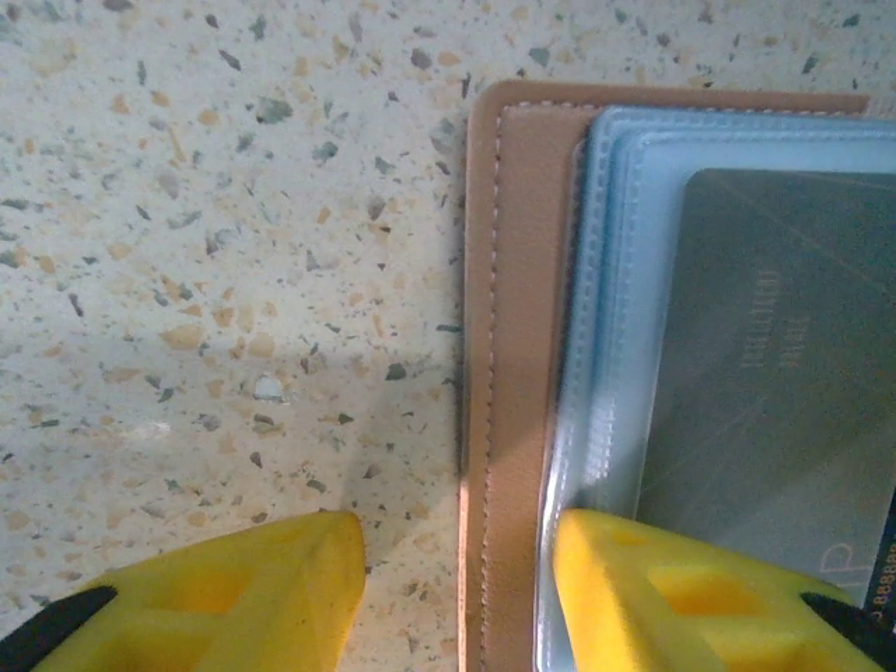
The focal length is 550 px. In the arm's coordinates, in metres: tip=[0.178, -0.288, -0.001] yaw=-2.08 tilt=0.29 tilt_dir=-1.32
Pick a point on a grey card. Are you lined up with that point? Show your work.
Grey card: at (770, 465)
Where the gripper would land: (455, 535)
Gap right in the image ~ 0.048 m
Gap up in the image ~ 0.015 m
Image right, in the arm's axes = (cos(yaw), sin(yaw)) = (cos(-2.08), sin(-2.08)) = (-0.487, -0.873)
Image up, in the arm's axes = (-sin(yaw), cos(yaw)) = (0.873, -0.487)
Move = gap right * image right + gap up * image up = 0.048 * (-0.487, -0.873) + 0.015 * (0.873, -0.487) = (-0.010, -0.049) m
New position = tip + move = (0.178, -0.288) + (-0.010, -0.049) = (0.168, -0.337) m
Length of the move = sqrt((-0.010)**2 + (-0.049)**2) = 0.050 m
Lined up (within 0.02 m)? 0.050 >= 0.02, so no
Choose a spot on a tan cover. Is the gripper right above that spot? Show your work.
Tan cover: at (527, 125)
Where the gripper would land: (455, 535)
Gap right in the image ~ 0.009 m
Gap up in the image ~ 0.066 m
Image right, in the arm's axes = (cos(yaw), sin(yaw)) = (cos(-2.08), sin(-2.08)) = (-0.487, -0.873)
Image up, in the arm's axes = (-sin(yaw), cos(yaw)) = (0.873, -0.487)
Move = gap right * image right + gap up * image up = 0.009 * (-0.487, -0.873) + 0.066 * (0.873, -0.487) = (0.053, -0.040) m
New position = tip + move = (0.178, -0.288) + (0.053, -0.040) = (0.231, -0.328) m
Length of the move = sqrt(0.053**2 + (-0.040)**2) = 0.066 m
Lined up (within 0.02 m)? 0.066 >= 0.02, so no
